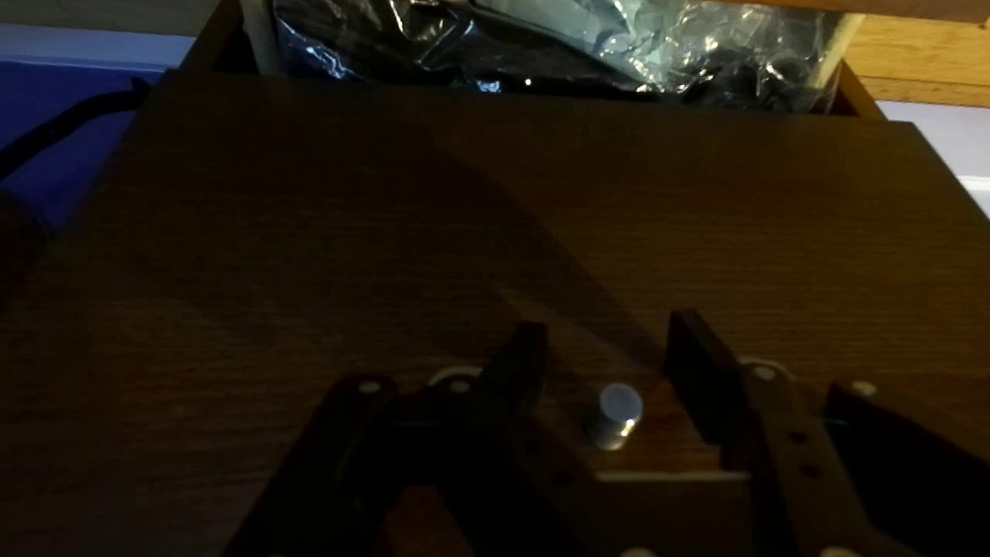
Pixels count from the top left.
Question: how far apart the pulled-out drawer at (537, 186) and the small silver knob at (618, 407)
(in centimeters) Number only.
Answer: 10.5

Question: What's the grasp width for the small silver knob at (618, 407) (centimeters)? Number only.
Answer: 1.1

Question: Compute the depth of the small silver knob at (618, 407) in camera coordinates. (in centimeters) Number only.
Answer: 14.6

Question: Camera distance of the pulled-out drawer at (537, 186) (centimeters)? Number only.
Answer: 22.2

